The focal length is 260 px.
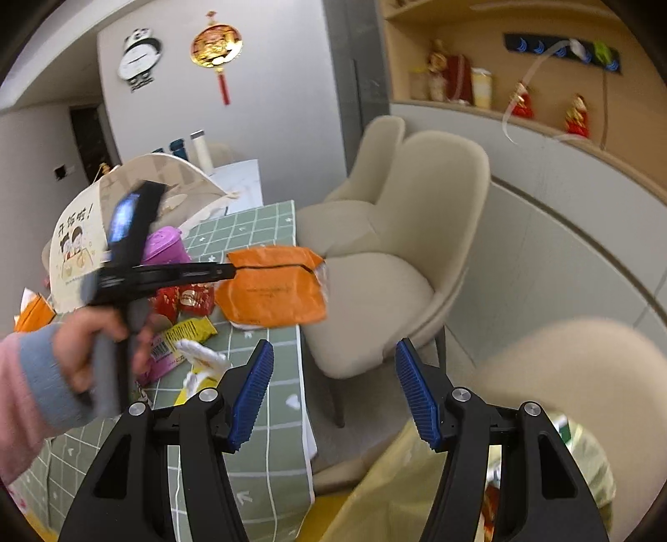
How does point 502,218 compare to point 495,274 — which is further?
point 495,274

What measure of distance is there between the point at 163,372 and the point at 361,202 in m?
1.193

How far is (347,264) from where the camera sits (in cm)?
93.2

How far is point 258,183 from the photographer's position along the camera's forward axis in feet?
2.453

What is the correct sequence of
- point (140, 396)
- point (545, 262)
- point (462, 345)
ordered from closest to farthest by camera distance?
1. point (140, 396)
2. point (545, 262)
3. point (462, 345)

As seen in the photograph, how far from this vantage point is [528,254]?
578 millimetres

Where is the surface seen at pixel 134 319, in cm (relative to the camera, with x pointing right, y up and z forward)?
(-18.1, -3.6, 18.0)

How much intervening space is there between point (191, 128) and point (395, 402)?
2.163 meters

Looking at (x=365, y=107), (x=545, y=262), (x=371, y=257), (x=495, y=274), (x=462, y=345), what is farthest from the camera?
(x=365, y=107)

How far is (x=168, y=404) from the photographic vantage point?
0.740ft

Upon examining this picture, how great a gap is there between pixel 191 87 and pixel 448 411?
2.170 metres

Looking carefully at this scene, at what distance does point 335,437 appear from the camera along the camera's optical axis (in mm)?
839

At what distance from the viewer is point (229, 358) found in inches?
10.64

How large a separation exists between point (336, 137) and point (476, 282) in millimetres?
1611

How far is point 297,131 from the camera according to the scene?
5.759 feet

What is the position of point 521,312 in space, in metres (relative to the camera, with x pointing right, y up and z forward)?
(0.599, -0.104, 0.660)

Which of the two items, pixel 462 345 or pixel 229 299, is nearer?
pixel 229 299

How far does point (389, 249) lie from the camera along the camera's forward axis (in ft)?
3.049

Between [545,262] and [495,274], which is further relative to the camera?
[495,274]

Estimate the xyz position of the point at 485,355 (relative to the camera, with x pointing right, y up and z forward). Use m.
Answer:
(0.630, -0.309, 0.901)

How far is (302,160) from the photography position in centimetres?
191.7

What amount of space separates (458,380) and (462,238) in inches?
27.21

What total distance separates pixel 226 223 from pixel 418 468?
57.0 centimetres
